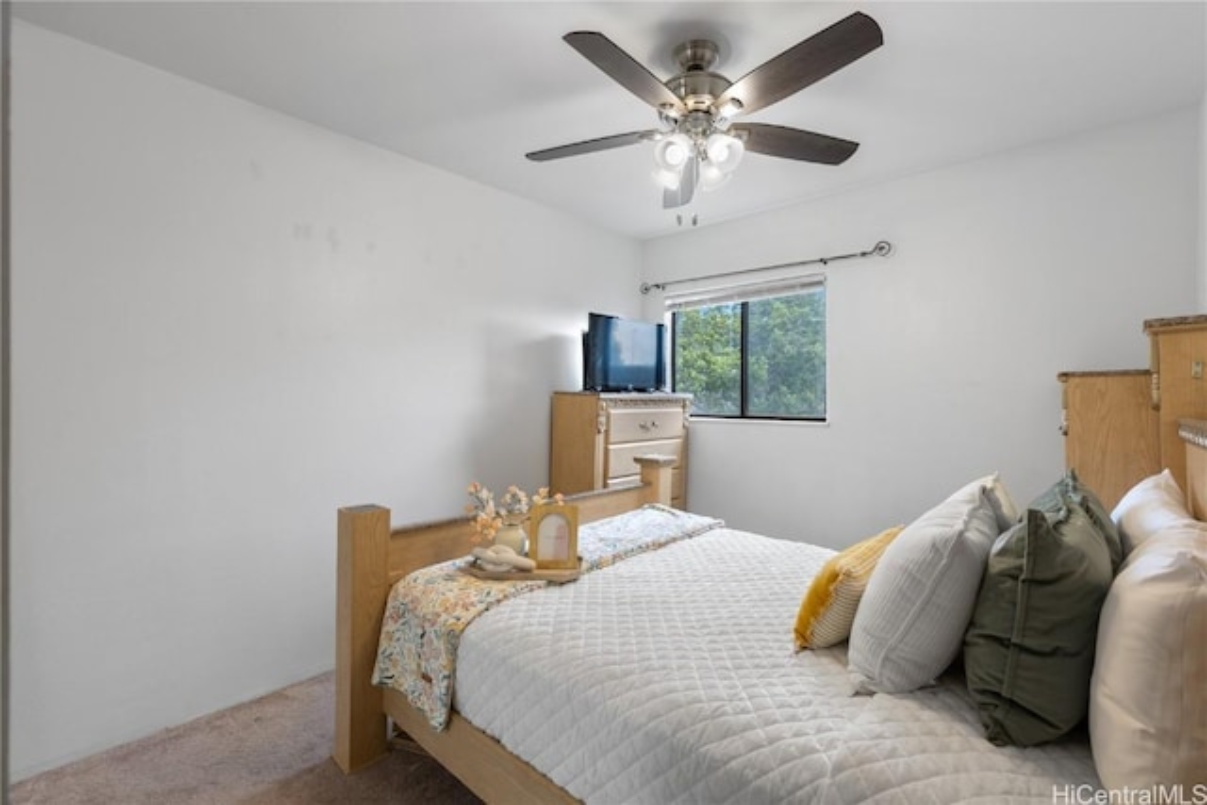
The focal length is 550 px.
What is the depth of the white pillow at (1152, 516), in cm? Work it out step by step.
Edge pixels: (1115, 525), (1182, 492)
True size ≈ 16.8 cm
Size in the image = √((1182 - 1115)² + (525 - 492)²) = 75 px
Distance from the camera = focal length · true size / size in the image = 550 · 16.8 / 75 = 123.2 cm
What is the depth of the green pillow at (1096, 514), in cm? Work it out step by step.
Edge pixels: (1039, 495), (1123, 560)
True size ≈ 23.3 cm
Size in the image = √((1123 - 1039)² + (560 - 495)²) = 106 px
Distance from the camera = focal length · true size / size in the image = 550 · 23.3 / 106 = 120.9 cm
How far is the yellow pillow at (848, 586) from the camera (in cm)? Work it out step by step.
Edge pixels: (902, 526), (797, 649)
True size ≈ 38.5 cm
Size in the image = √((902 - 797)² + (649 - 526)²) = 162 px
Distance from the camera = focal length · true size / size in the image = 550 · 38.5 / 162 = 130.7 cm
